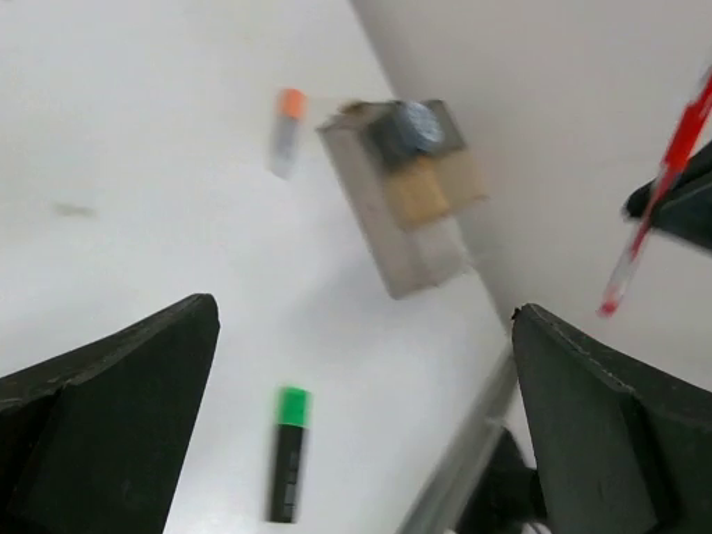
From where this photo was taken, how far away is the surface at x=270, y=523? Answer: 430 mm
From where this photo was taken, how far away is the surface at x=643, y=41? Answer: 683 mm
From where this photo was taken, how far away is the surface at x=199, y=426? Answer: 411 mm
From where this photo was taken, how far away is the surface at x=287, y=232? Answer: 550 mm
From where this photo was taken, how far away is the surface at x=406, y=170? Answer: 690 mm
